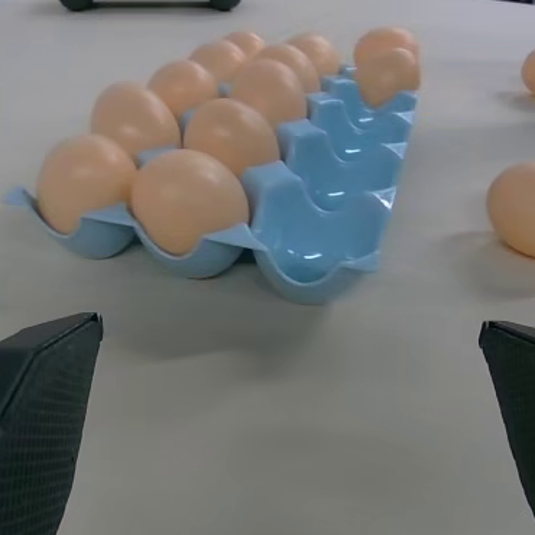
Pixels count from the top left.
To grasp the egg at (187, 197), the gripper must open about 1.5 inches.
